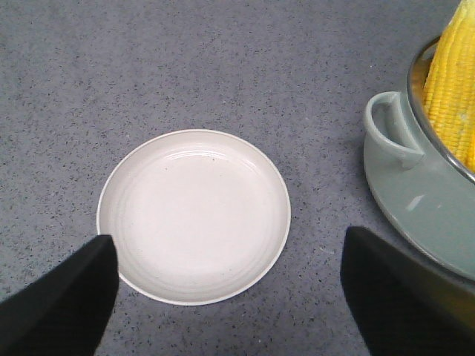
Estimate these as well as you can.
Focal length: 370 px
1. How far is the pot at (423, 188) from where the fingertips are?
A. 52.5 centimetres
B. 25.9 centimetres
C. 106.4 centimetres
B. 25.9 centimetres
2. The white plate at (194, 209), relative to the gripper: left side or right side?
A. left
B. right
A. left
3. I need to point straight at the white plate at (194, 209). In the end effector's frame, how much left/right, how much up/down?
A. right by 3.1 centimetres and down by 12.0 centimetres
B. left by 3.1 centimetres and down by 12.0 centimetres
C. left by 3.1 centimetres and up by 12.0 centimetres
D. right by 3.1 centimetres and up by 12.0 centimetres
B. left by 3.1 centimetres and down by 12.0 centimetres
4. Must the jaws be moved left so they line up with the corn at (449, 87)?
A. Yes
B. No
B. No
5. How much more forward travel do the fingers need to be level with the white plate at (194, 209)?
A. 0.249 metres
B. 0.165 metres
A. 0.249 metres
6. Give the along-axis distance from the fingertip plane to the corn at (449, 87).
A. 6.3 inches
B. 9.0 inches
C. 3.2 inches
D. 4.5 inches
B. 9.0 inches
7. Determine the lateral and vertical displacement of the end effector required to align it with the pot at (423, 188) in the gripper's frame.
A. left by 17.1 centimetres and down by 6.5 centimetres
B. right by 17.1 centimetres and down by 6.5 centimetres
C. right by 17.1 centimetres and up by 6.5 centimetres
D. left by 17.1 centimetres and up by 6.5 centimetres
B. right by 17.1 centimetres and down by 6.5 centimetres
